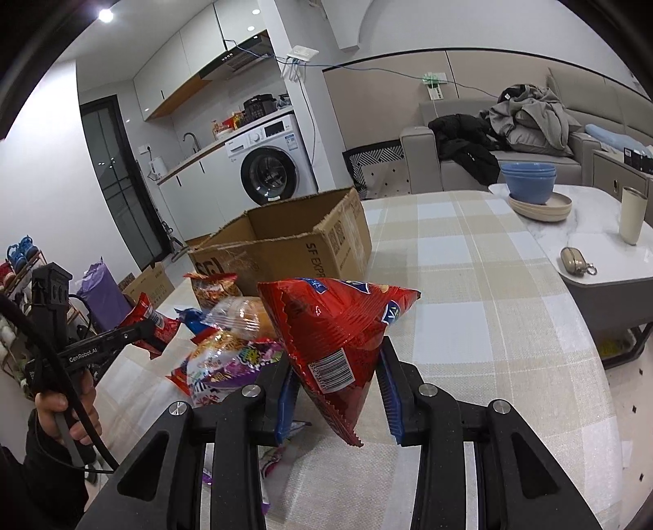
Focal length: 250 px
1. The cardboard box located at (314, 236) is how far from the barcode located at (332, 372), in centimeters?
16.5
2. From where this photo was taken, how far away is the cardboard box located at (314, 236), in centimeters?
23.3
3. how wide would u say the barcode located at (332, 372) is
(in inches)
0.5
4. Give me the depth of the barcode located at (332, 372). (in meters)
0.088
